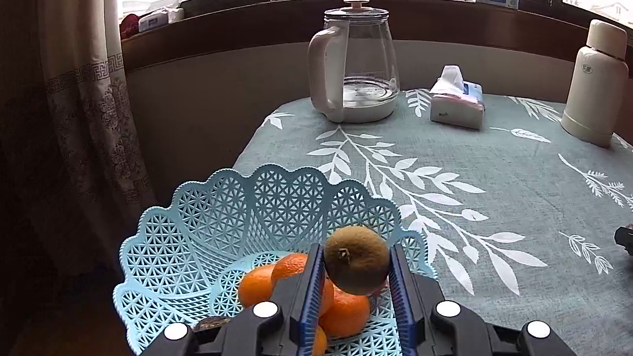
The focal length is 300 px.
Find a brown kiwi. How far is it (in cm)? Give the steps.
Location: (356, 266)
Endpoints: (324, 260), (389, 260)
Span in the image = 389 - 324 = 65 px
Actual span ~ 2.6 cm
Distance from the camera = focal length * actual span / span in the image = 300 * 2.6 / 65 = 12.0 cm
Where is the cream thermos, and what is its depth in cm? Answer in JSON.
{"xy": [596, 84], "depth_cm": 41.1}
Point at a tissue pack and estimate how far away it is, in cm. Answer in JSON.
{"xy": [457, 99], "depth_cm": 47.4}
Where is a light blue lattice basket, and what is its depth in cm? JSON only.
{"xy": [222, 220], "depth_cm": 24.8}
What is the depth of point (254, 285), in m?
0.178
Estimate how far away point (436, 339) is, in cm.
7.1
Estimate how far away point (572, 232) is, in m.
0.269
